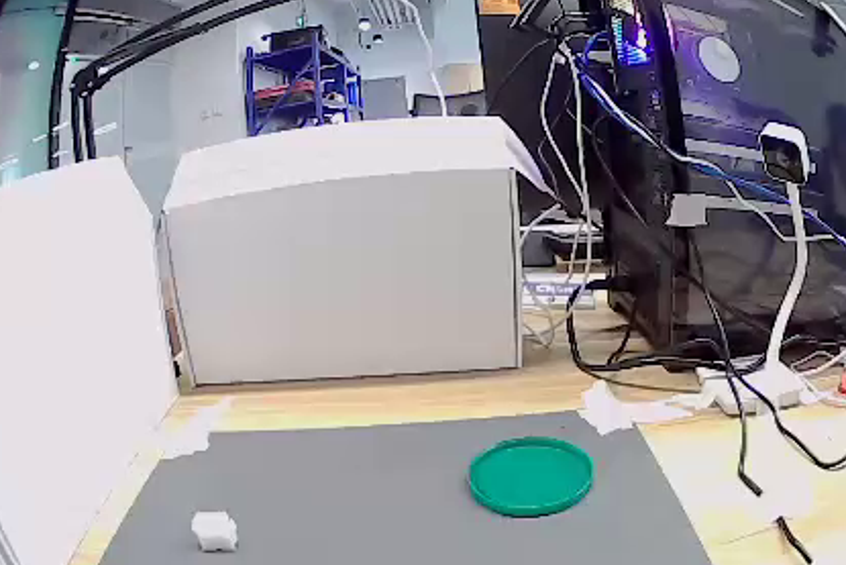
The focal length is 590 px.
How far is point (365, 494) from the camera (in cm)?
38.3
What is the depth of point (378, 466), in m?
0.418
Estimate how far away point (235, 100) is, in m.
4.245
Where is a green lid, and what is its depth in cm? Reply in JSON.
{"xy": [529, 476], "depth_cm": 38.3}
